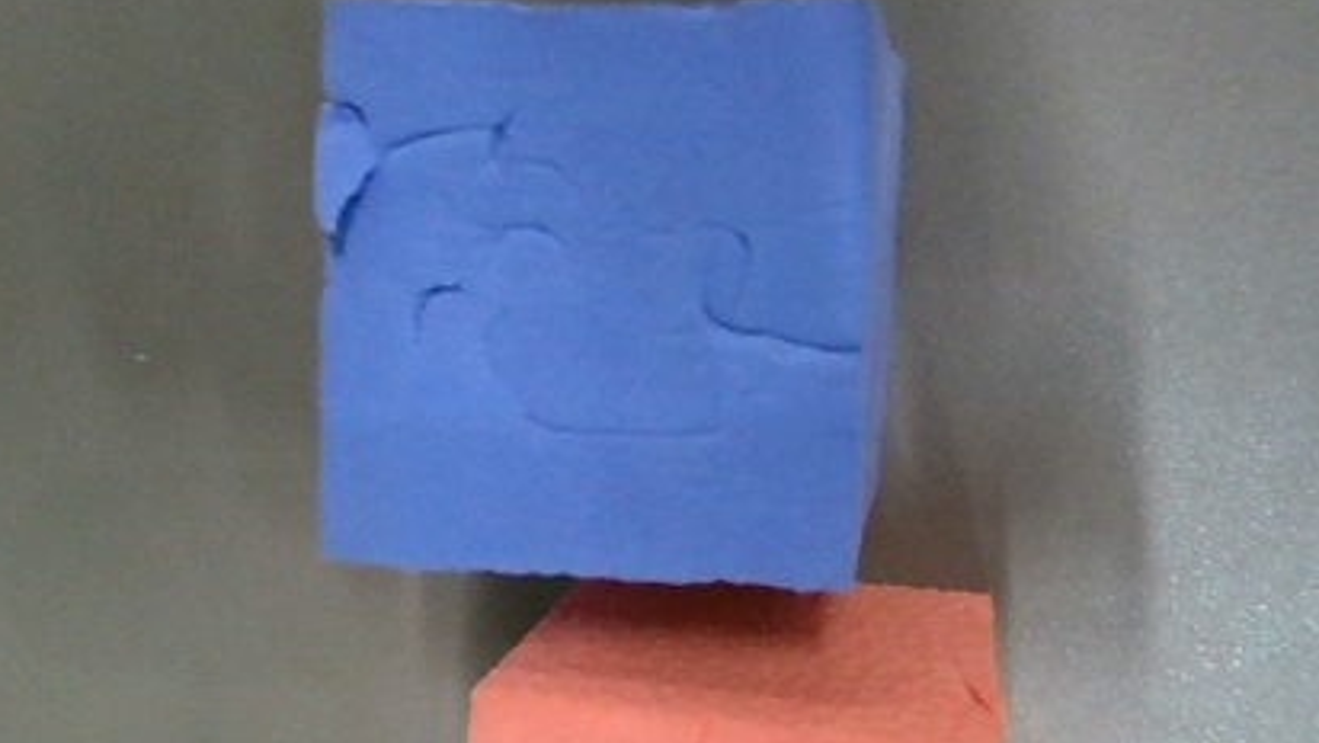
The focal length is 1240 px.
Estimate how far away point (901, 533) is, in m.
0.187
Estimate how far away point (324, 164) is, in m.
0.130
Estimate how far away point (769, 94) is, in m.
0.125
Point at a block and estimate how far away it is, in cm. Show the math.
Position in the image: (609, 219)
Edge pixels: (587, 574), (614, 8)
Apparent span = √((614 - 587)² + (574 - 8)²) = 567 px
True span ≈ 5.9 cm
Depth = focal length · true span / apparent span = 1240 · 5.9 / 567 = 12.9 cm
